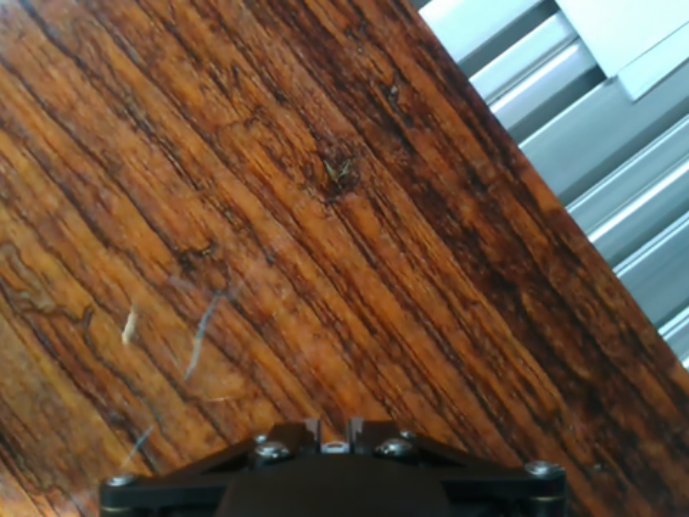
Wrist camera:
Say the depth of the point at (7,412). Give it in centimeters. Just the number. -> 30.2
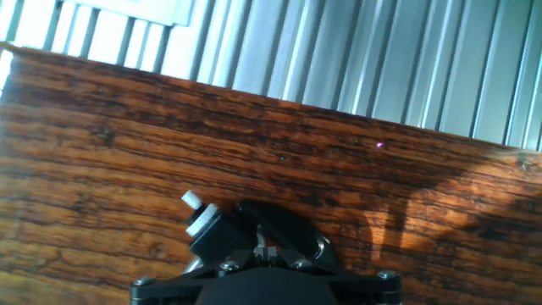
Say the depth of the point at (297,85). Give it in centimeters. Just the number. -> 42.2
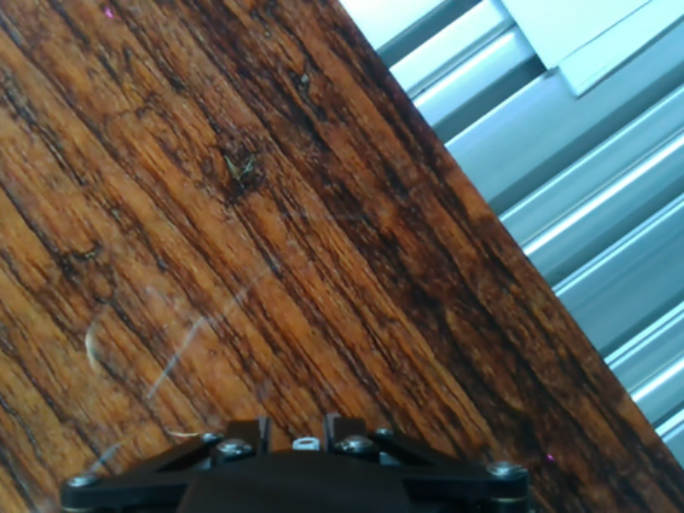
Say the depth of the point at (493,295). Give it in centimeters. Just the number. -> 28.2
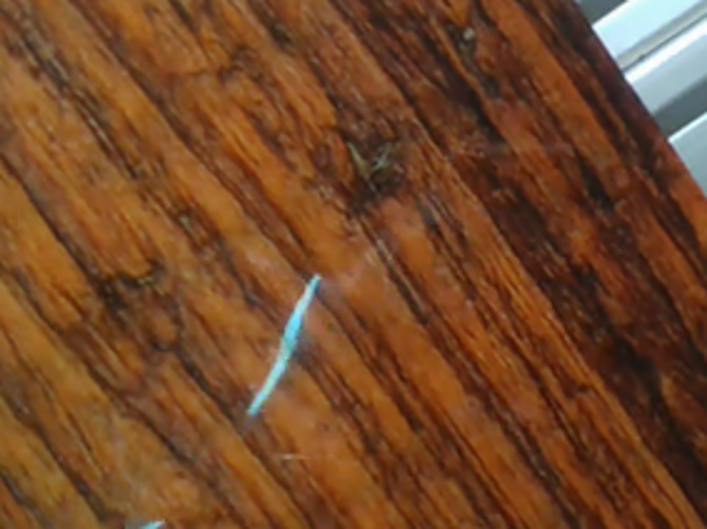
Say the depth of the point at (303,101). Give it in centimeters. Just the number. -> 32.8
